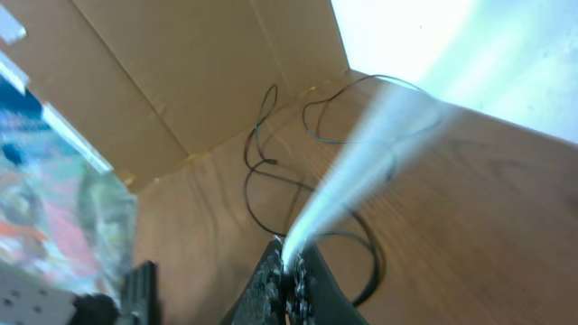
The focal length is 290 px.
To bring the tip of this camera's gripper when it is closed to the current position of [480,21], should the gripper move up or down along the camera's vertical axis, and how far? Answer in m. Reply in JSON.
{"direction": "up", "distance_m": 0.271}

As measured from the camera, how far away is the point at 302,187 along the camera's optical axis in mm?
630

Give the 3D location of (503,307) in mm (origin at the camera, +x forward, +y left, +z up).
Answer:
(336, -252, -170)

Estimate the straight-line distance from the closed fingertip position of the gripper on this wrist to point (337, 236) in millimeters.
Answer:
426

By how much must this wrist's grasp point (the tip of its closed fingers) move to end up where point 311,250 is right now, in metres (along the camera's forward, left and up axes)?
(-0.015, -0.007, 0.010)

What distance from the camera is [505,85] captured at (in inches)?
20.04

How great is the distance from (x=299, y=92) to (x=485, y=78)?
543 millimetres

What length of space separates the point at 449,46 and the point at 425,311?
48.8cm

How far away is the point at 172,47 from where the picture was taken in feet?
2.543

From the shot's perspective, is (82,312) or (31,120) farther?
(31,120)

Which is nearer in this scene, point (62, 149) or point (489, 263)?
point (489, 263)

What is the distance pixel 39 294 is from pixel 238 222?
345 mm

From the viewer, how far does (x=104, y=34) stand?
71.0 cm

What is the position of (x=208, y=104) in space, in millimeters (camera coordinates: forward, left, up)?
(876, 234, 170)

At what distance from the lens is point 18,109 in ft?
2.362

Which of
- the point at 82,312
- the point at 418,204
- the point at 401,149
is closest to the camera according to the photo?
the point at 82,312

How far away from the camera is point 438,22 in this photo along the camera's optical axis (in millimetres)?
567

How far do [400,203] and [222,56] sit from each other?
24.43 inches

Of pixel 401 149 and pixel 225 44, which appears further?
pixel 225 44

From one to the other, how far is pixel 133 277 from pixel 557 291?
2.232 feet

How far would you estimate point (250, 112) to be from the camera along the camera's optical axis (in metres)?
0.938

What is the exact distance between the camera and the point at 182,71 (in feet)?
2.660

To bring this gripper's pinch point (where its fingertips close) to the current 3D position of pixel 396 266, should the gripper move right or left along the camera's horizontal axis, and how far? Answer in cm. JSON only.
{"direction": "right", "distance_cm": 16.0}

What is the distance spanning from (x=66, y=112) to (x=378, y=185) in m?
0.795

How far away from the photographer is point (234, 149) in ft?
2.896

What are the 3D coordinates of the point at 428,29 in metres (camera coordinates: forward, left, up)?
(0.600, -0.293, 0.272)

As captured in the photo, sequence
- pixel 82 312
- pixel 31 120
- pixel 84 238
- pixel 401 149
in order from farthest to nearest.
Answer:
pixel 84 238
pixel 31 120
pixel 401 149
pixel 82 312
